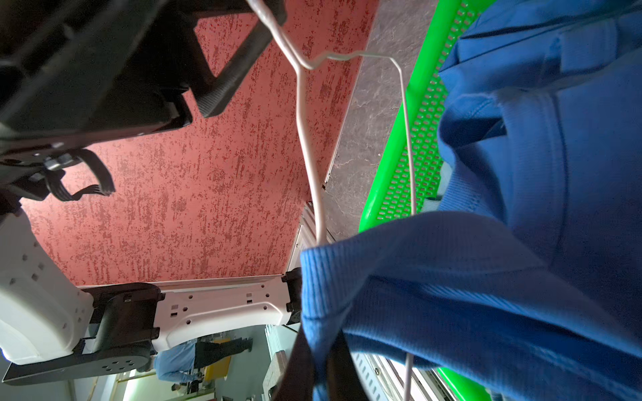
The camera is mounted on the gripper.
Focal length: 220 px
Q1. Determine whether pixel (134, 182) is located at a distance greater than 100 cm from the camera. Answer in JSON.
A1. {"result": false}

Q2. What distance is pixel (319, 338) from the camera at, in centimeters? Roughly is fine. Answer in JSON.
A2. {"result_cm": 7}

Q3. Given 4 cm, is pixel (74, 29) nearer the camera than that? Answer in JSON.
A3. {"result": false}

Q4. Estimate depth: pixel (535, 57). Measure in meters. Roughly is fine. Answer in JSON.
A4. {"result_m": 0.19}

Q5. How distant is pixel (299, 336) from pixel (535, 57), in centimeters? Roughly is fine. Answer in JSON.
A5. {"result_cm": 28}

